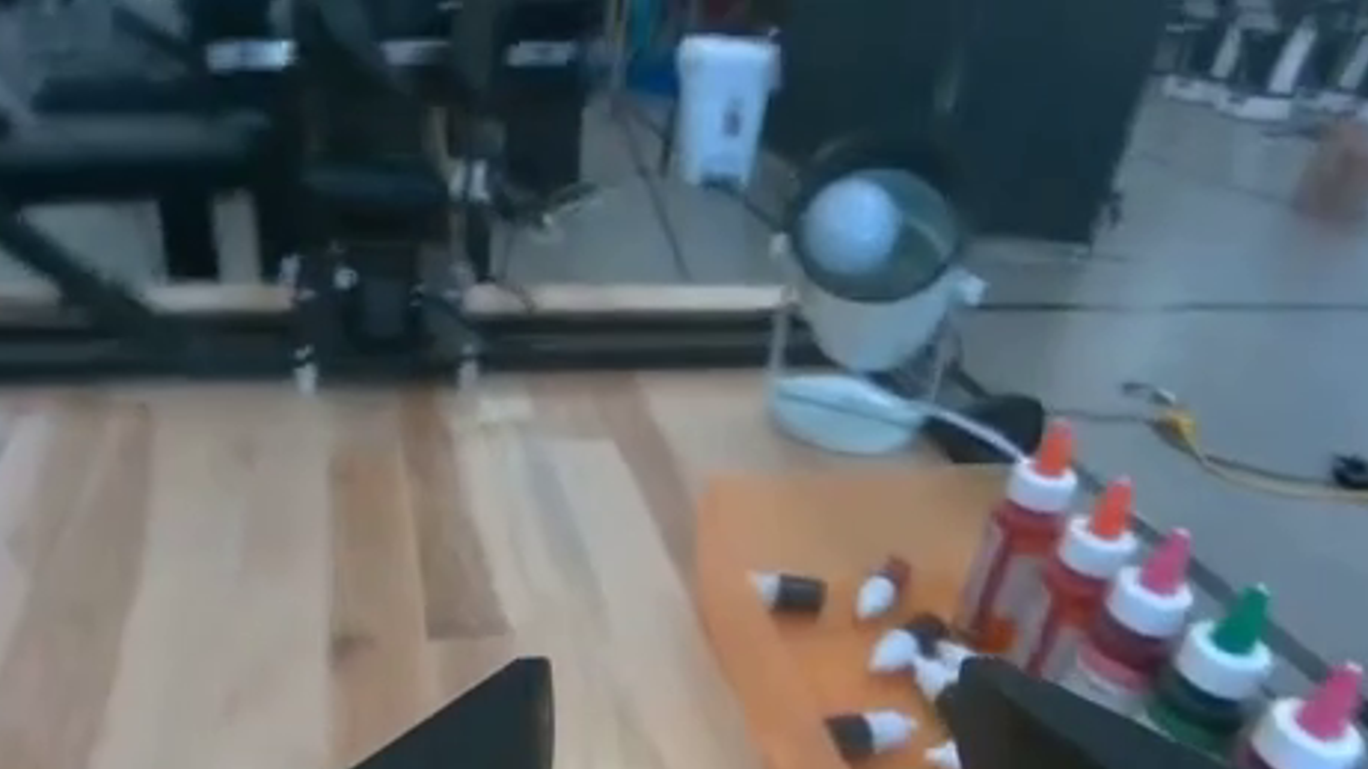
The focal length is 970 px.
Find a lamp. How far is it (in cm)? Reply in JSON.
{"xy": [870, 244], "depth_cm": 57.6}
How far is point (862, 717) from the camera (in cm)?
41.3
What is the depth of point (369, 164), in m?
0.58
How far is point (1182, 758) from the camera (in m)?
0.08
